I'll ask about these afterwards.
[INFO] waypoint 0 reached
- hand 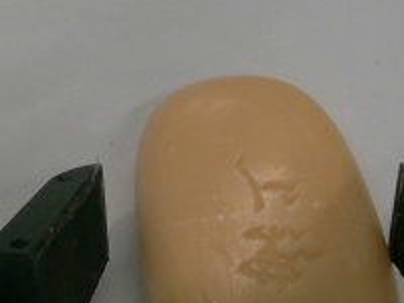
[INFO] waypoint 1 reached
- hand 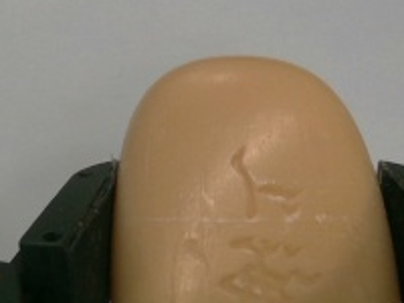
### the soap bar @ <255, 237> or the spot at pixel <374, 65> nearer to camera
Going with the soap bar @ <255, 237>.

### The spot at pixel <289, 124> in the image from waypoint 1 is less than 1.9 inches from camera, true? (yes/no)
No.

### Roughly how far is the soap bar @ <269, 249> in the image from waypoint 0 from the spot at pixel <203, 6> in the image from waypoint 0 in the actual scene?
3.8 inches

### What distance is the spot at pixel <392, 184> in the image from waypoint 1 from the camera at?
Close to 3.5 inches.

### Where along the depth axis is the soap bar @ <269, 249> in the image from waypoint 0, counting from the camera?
The soap bar @ <269, 249> in the image from waypoint 0 sits about 3.6 inches away.

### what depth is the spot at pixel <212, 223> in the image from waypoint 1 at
I'd estimate 3.1 inches.

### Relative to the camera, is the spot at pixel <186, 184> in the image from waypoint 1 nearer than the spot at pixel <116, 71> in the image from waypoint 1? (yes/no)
Yes.

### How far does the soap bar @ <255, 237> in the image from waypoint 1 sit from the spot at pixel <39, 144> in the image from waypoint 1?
They're about 6.8 inches apart.

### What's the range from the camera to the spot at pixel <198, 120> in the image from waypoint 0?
4.3 inches.

